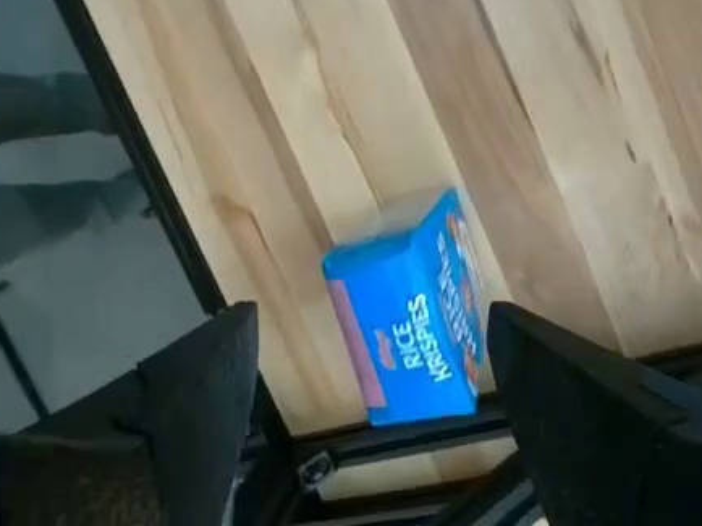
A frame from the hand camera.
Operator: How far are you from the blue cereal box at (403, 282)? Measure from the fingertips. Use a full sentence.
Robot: Measured from the fingertips, the blue cereal box at (403, 282) is 7.9 cm away.
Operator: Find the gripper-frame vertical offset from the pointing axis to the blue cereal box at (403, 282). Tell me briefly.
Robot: Go 2.5 cm down.
